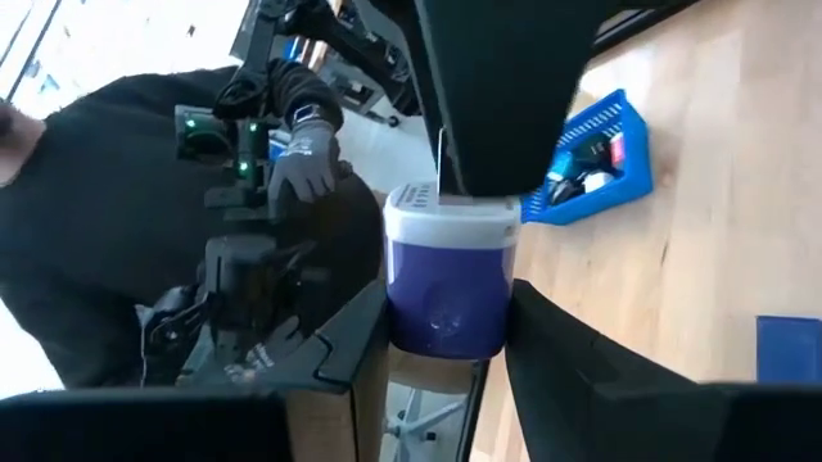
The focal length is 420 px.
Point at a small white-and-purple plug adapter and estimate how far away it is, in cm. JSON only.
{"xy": [448, 271], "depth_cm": 8.4}
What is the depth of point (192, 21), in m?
2.619
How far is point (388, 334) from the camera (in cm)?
9.0
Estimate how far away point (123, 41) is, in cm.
249.4
